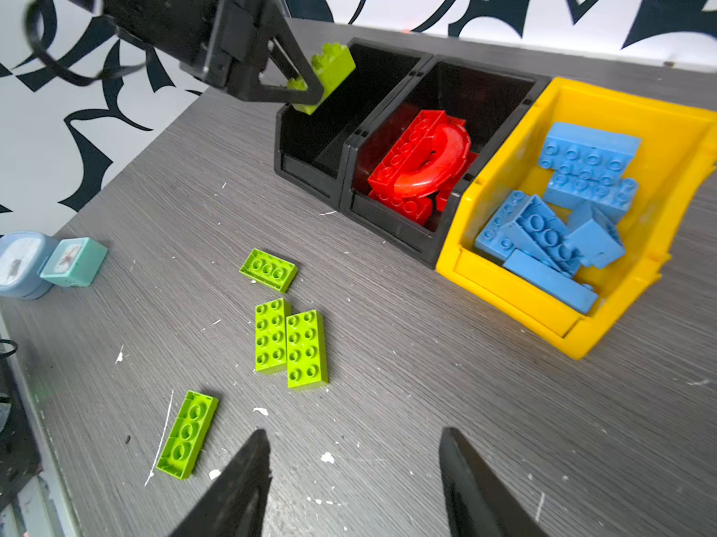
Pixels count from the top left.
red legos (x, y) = (421, 158)
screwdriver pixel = not in frame
